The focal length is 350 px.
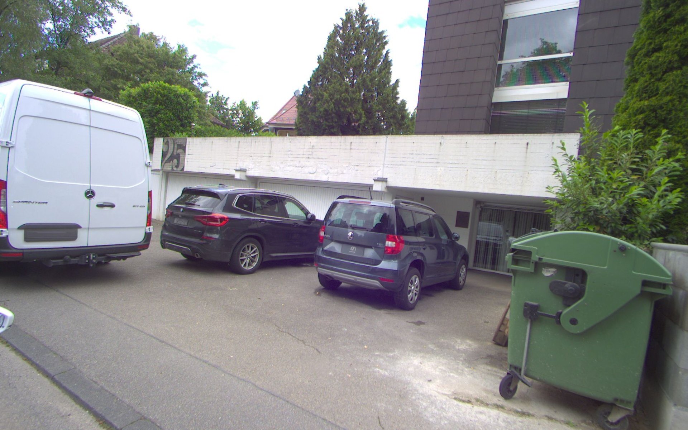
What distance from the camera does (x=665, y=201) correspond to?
11.8 feet

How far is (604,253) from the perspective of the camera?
2575 millimetres

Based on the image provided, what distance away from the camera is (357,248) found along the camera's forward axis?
5518 mm

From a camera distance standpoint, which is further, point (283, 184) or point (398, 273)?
point (283, 184)

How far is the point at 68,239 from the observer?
4760 mm

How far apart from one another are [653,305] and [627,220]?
224 centimetres

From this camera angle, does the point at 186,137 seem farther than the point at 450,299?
Yes

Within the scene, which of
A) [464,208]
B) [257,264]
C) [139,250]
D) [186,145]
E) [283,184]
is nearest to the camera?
[139,250]

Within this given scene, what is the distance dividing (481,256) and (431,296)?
5032 millimetres

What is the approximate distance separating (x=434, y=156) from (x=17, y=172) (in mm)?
7769

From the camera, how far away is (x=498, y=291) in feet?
25.9

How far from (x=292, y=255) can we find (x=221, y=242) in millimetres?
1975

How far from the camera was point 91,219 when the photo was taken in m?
4.96

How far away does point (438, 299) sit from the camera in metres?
6.67

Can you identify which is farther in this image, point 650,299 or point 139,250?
point 139,250

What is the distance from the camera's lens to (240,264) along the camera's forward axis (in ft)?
22.0

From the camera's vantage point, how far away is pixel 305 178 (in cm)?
1095

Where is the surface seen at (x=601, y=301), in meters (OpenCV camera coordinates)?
(1.85, 0.53, 2.55)

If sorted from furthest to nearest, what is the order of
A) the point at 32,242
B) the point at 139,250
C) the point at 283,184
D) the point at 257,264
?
the point at 283,184, the point at 257,264, the point at 139,250, the point at 32,242

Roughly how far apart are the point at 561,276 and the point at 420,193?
8019mm

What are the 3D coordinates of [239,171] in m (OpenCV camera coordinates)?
(-3.63, -1.74, 12.11)

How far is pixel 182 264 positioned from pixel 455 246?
561cm

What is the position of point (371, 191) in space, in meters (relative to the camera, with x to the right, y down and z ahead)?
(0.77, -0.93, 10.44)
